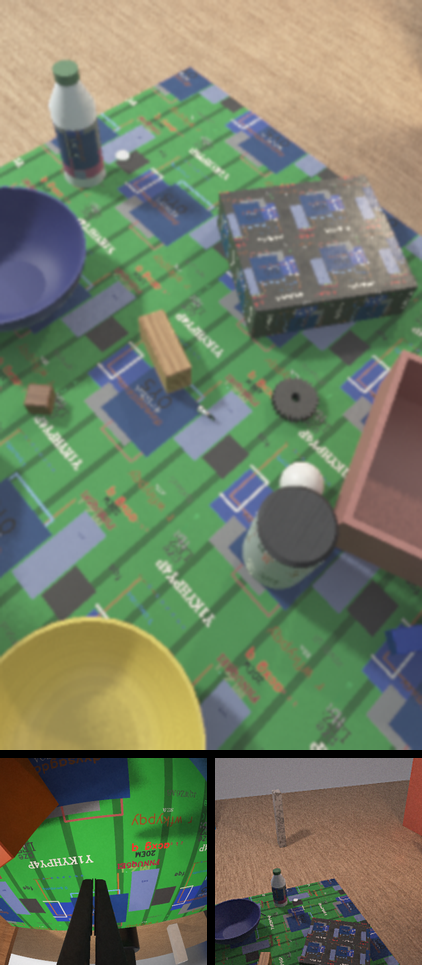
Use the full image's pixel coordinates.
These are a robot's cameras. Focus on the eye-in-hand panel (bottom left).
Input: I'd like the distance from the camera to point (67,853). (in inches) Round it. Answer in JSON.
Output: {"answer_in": 5}
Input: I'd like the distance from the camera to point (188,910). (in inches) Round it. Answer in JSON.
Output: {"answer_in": 9}
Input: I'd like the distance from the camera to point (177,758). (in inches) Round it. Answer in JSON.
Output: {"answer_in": 3}
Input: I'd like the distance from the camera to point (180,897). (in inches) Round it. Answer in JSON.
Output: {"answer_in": 8}
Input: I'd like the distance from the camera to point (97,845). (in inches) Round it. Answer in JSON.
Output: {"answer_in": 5}
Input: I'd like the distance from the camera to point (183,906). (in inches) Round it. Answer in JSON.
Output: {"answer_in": 8}
